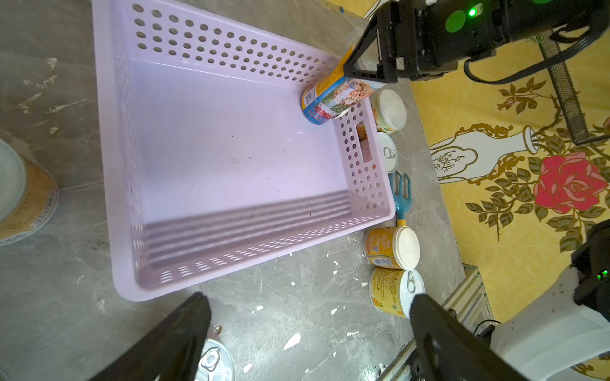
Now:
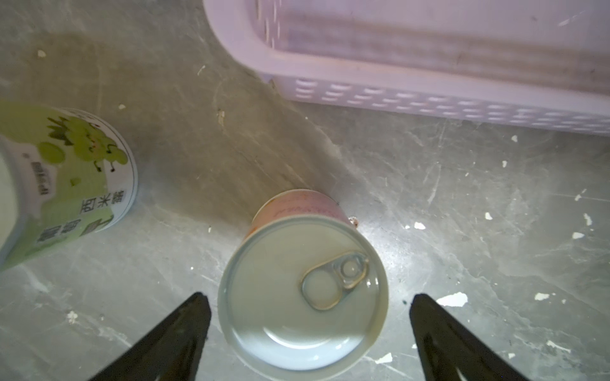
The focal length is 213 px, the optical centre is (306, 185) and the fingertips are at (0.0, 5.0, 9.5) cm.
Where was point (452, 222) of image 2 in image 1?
[276, 296]
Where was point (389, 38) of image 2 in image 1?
[213, 219]
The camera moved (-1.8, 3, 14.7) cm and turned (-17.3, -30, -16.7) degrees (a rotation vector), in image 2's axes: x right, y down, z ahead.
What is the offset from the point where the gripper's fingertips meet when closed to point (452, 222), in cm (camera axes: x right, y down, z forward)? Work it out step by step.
Same point in image 1: (276, 296)
Lens distortion: small
With the camera's turn undone = (276, 296) rotated by (17.3, 30, 16.7) degrees = (368, 229)
Parallax in x = 368 − 452 = -84 px
Pixels from centre = 368 − 306 = 62 px
Depth = (focal length × move right − pixels from centre × move ahead) ÷ parallax = (213 × (-1.8) − 62 × 14.7) ÷ (-84) = (-383.4 − 911.4) ÷ (-84) = -1294.8 ÷ (-84) = 15.4 cm
Right of the camera = (x − centre x) × depth ÷ focal length = (452 − 306) × 15.4 ÷ 213 = 10.6 cm
Down from the camera = (y − centre y) × depth ÷ focal length = (222 − 185) × 15.4 ÷ 213 = 2.7 cm
Offset = (right, down, depth) − fingertips = (10.6, 2.7, 15.4) − (0.0, 5.0, 9.5) = (10.6, -2.3, 5.9) cm
Between the fingers? no
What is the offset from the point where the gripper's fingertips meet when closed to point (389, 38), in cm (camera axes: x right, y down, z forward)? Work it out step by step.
Same point in image 1: (213, 219)
Lens distortion: small, but non-square pixels can throw off triangulation
Depth by eye ≈ 13.9 cm
Right of the camera ≈ 5.4 cm
Down from the camera ≈ -9.0 cm
Offset = (right, down, depth) − fingertips = (5.4, -9.0, 13.9) − (0.0, 5.0, 9.5) = (5.4, -14.0, 4.4) cm
Between the fingers? no
